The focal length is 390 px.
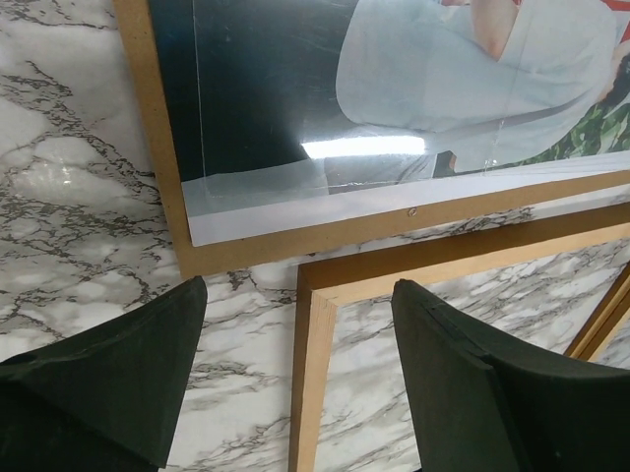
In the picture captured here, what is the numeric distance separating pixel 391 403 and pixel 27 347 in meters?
0.272

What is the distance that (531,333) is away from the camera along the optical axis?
356 millimetres

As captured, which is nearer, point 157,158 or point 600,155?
point 157,158

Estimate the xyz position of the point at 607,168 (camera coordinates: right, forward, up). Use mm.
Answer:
(181, 238, 45)

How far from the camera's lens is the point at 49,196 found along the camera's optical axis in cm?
13.6

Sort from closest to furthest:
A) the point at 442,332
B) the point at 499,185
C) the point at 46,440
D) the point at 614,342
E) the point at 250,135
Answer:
the point at 46,440
the point at 442,332
the point at 250,135
the point at 499,185
the point at 614,342

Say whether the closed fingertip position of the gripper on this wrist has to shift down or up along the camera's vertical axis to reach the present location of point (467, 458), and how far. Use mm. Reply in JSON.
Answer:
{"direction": "down", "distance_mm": 27}

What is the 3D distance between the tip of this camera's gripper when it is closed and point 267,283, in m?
0.054

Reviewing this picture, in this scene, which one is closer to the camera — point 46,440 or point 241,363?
point 46,440

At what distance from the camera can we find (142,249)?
0.162 m

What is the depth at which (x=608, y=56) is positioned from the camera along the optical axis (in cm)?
18.5

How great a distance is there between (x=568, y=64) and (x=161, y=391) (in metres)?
0.216

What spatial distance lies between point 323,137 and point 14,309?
14.5 cm

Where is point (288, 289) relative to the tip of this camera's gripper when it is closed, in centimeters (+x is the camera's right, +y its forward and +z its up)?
(-0.9, 5.8, -0.7)

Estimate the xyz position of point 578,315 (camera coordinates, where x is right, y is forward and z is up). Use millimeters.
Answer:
(254, 371, -72)

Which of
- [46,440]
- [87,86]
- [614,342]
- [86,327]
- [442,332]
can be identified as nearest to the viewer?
[46,440]

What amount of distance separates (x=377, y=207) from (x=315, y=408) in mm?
146

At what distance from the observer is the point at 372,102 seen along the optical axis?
155mm

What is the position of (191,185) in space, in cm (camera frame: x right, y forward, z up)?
(-4.8, 14.7, 2.1)

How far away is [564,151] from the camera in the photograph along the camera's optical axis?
0.214 metres

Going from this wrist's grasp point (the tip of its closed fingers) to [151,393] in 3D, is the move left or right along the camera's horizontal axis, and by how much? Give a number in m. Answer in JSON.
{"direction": "left", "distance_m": 0.036}

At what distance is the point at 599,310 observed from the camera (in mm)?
374

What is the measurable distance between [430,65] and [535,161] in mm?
97

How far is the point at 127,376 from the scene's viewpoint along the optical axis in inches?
3.37

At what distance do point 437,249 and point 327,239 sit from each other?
70mm

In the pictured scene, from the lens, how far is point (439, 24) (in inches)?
5.72

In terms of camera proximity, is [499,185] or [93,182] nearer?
[93,182]
